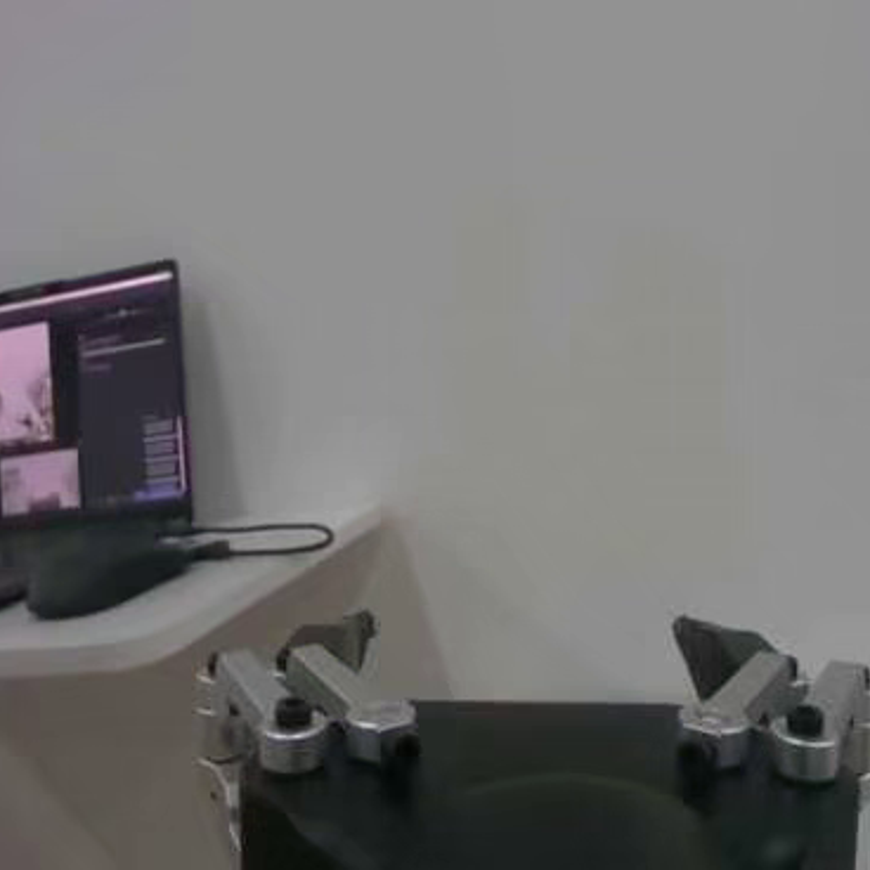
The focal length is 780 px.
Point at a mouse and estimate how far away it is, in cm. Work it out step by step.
Position in the image: (86, 580)
Endpoints: (27, 597), (193, 556)
Apparent span = √((193 - 27)² + (597 - 556)²) = 171 px
Physical span ≈ 10.6 cm
Depth = focal length × physical span / apparent span = 780 × 10.6 / 171 = 48.4 cm
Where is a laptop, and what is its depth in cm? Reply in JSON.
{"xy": [34, 369], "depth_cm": 75.2}
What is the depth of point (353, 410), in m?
0.722
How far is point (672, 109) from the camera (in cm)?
64.9
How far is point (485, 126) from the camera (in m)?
0.680
